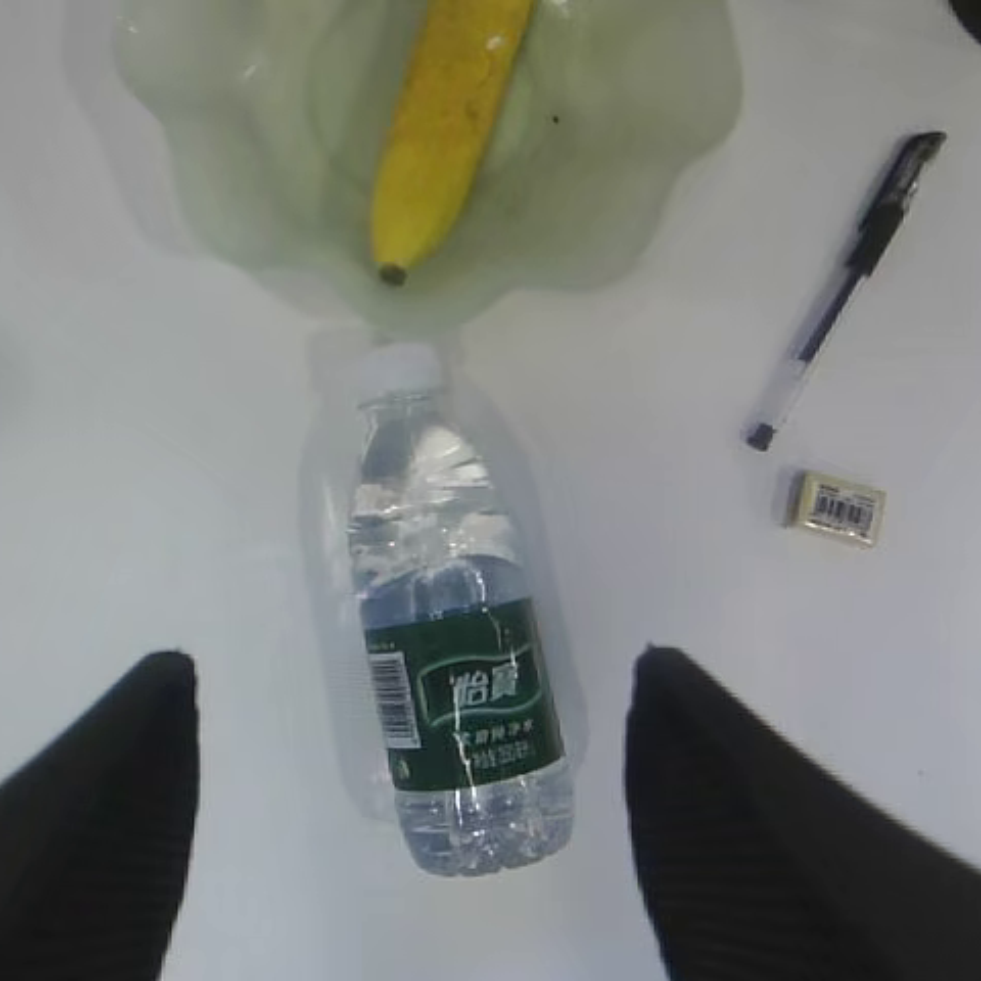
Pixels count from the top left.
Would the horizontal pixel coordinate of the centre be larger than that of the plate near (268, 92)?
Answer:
yes
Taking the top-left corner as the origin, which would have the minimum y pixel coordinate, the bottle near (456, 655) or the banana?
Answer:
the banana
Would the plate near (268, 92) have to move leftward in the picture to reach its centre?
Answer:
no
